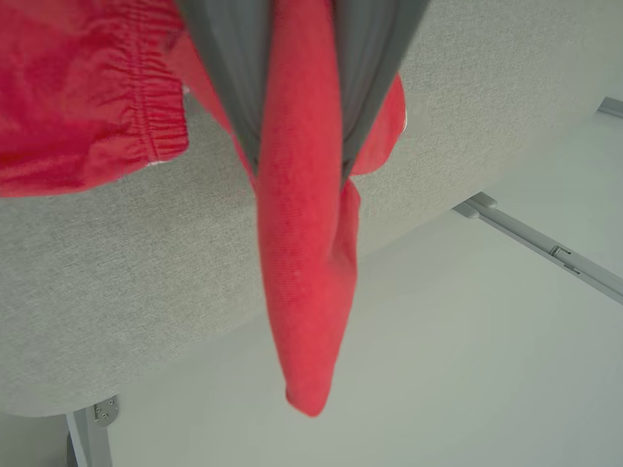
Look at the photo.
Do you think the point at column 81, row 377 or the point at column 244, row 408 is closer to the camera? Should be the point at column 81, row 377.
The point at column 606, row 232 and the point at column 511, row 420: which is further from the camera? The point at column 606, row 232, by depth.
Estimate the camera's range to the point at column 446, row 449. 45.0cm or so.
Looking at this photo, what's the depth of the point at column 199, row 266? Depth: 22.8cm.
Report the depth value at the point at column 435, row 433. I'd say 46.7cm.
